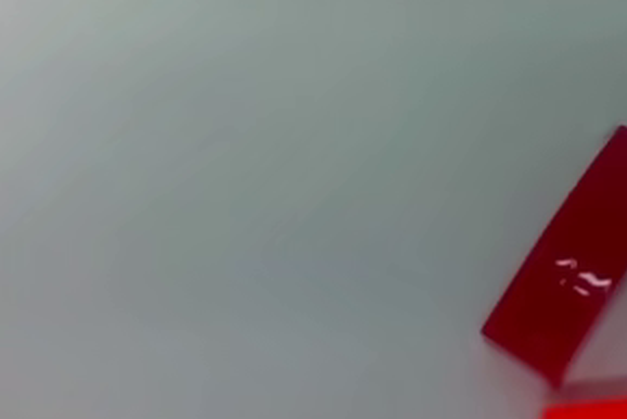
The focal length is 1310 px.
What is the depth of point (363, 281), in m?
0.23
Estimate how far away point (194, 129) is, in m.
0.25
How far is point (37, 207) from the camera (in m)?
0.24
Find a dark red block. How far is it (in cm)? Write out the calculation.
Location: (545, 315)
Edge pixels: (549, 226), (624, 274)
Span in the image = sqrt((624 - 549)^2 + (274 - 226)^2) = 89 px
True span: about 1.5 cm
Depth = focal length * true span / span in the image = 1310 * 1.5 / 89 = 22.1 cm
